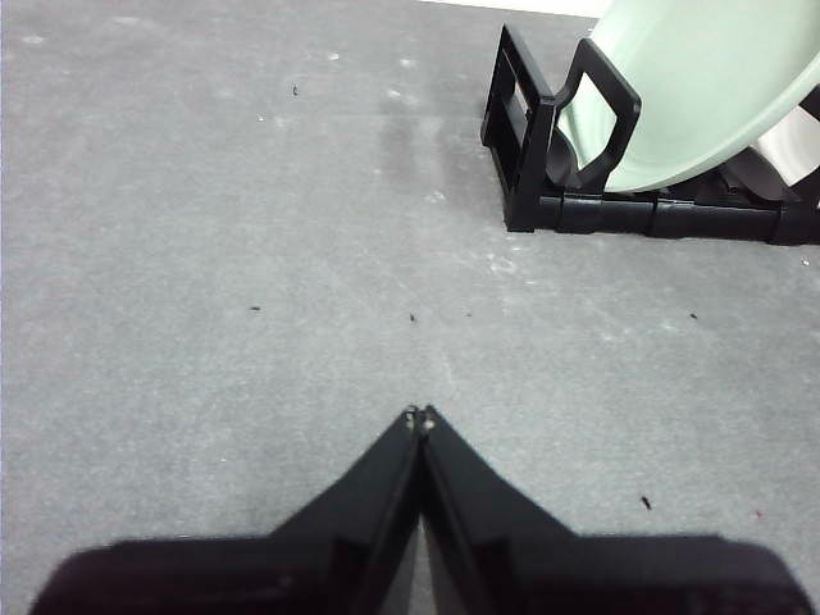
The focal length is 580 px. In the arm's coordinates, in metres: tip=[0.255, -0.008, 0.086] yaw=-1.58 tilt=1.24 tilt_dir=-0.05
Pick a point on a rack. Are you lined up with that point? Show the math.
Rack: at (741, 199)
Where the gripper would land if lowered vertically: (391, 593)
Error right in the picture ≈ 0.216 m
Error up in the picture ≈ 0.249 m
Picture right, in the arm's axes = (cos(yaw), sin(yaw)) = (cos(-1.58), sin(-1.58)) = (-0.009, -1.000)
Picture up, in the arm's axes = (-sin(yaw), cos(yaw)) = (1.000, -0.009)
Move = error right · picture right + error up · picture up = 0.216 · (-0.009, -1.000) + 0.249 · (1.000, -0.009) = (0.247, -0.218) m
Target = tip + move = (0.255, -0.008) + (0.247, -0.218) = (0.502, -0.226) m
Length of the move = √(0.247² + (-0.218)²) = 0.329 m
Lined up (within 0.02 m)? 0.329 ≥ 0.02, so no
